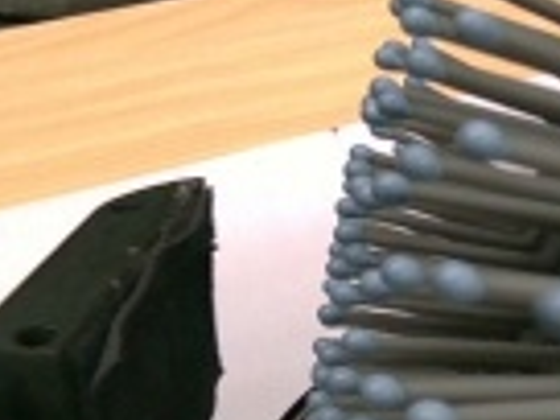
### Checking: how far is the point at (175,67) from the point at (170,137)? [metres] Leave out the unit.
0.036

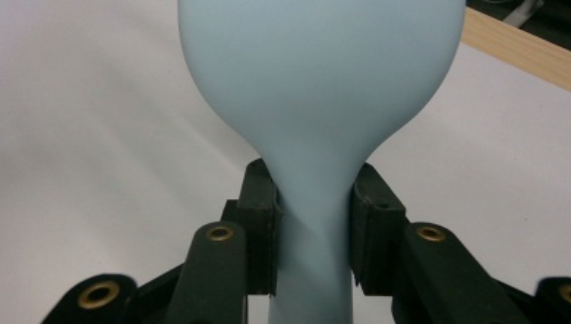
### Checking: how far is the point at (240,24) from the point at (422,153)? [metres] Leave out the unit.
0.221

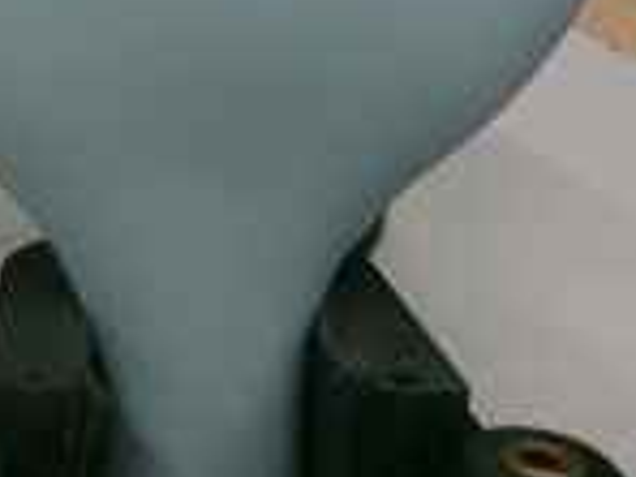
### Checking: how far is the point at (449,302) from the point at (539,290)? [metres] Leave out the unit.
0.029

